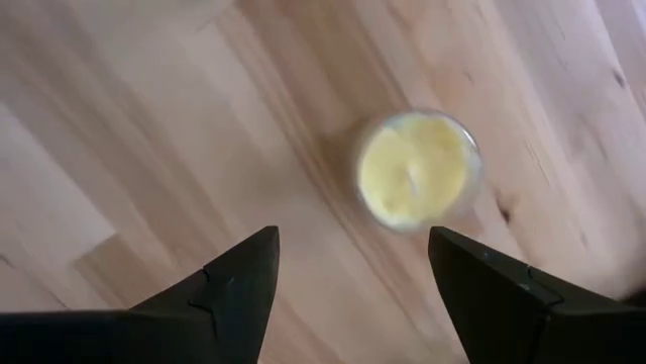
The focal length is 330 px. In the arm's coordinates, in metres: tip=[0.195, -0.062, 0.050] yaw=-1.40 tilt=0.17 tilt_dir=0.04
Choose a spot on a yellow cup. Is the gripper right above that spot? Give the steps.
Yellow cup: at (418, 169)
Going straight down, the gripper lands at: (345, 192)
Gap right in the picture ≈ 0.028 m
Gap up in the picture ≈ 0.019 m
Picture right, in the arm's axes = (cos(yaw), sin(yaw)) = (cos(-1.40), sin(-1.40)) = (0.170, -0.985)
Picture up, in the arm's axes = (-sin(yaw), cos(yaw)) = (0.985, 0.170)
Move = gap right · picture right + gap up · picture up = 0.028 · (0.170, -0.985) + 0.019 · (0.985, 0.170) = (0.023, -0.024) m
New position = tip + move = (0.195, -0.062) + (0.023, -0.024) = (0.218, -0.086) m
Distance to move = √(0.023² + (-0.024)²) = 0.033 m
Lined up (within 0.02 m)? 0.033 ≥ 0.02, so no
